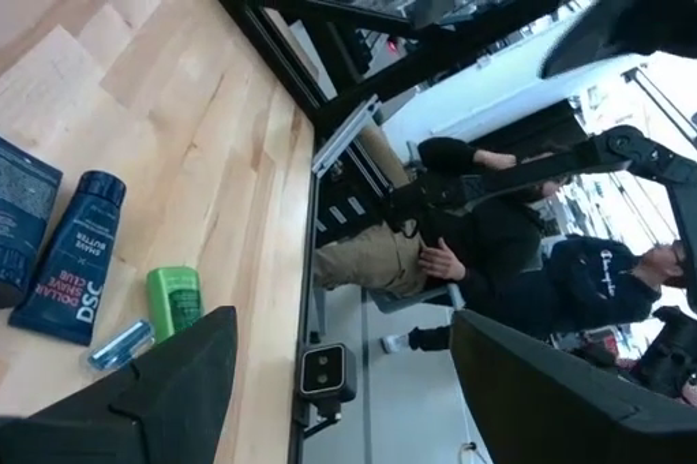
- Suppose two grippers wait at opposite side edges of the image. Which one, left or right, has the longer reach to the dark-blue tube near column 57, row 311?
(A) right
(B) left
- A
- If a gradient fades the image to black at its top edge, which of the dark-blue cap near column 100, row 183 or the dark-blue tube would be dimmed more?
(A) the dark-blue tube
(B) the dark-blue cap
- B
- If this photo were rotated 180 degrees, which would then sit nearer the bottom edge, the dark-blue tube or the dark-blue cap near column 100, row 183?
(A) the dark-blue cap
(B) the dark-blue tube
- A
